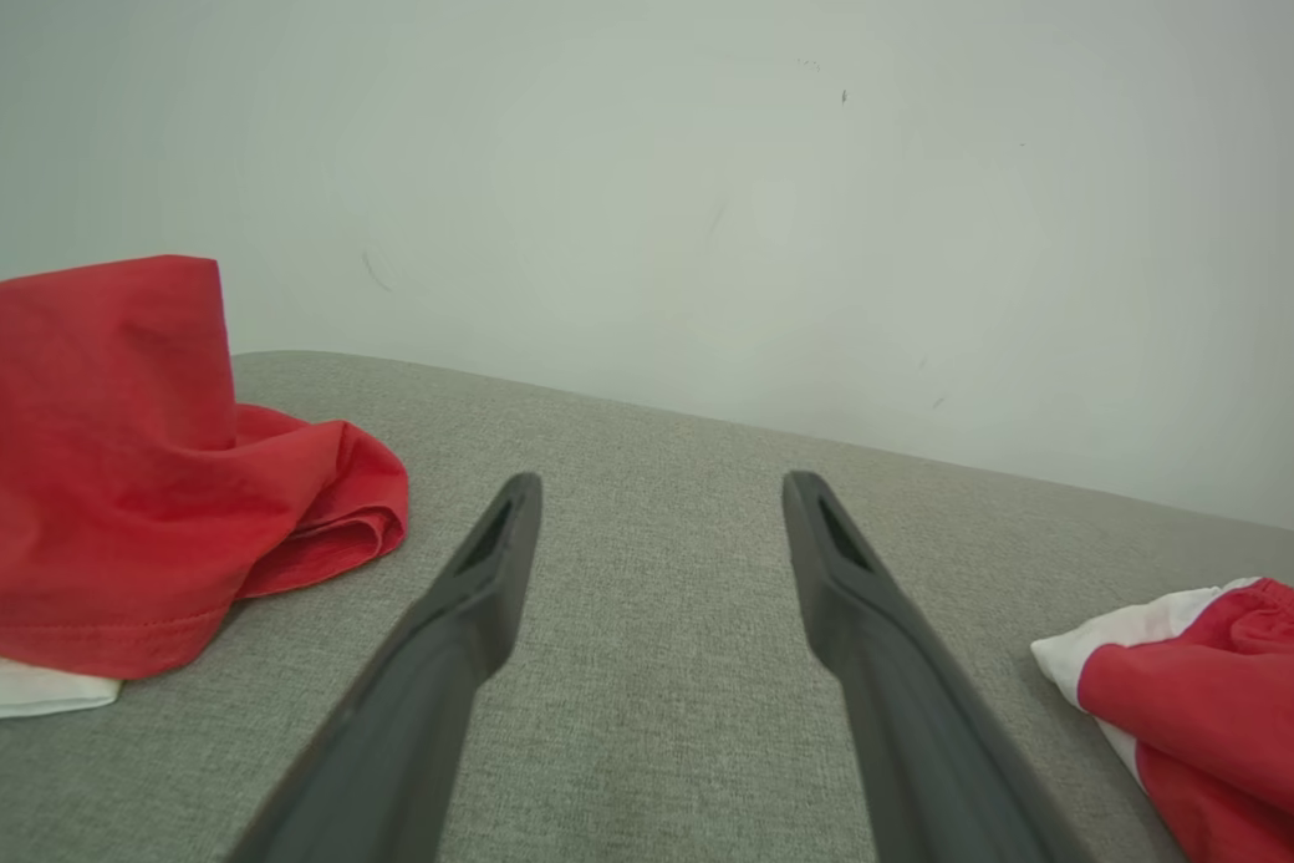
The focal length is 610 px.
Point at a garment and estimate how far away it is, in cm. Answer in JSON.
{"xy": [103, 502], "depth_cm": 18.6}
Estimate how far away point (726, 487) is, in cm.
33.0
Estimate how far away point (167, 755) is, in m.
0.165
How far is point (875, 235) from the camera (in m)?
0.528
